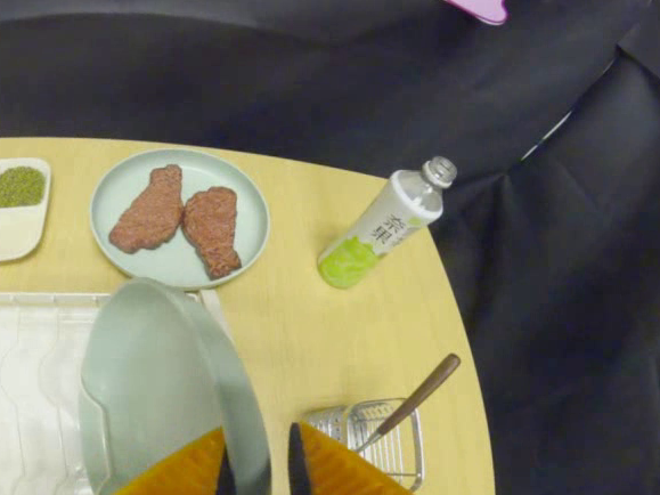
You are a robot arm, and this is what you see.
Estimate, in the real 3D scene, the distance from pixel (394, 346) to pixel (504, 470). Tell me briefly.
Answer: approx 75.3 cm
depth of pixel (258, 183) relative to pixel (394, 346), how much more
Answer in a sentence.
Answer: Pixel (258, 183) is 7.2 cm farther back.
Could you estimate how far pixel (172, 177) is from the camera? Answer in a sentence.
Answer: Its depth is about 42.1 cm.
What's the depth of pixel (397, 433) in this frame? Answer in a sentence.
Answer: The depth is 37.5 cm.
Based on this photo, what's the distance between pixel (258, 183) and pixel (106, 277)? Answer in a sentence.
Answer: That's roughly 27.0 cm.
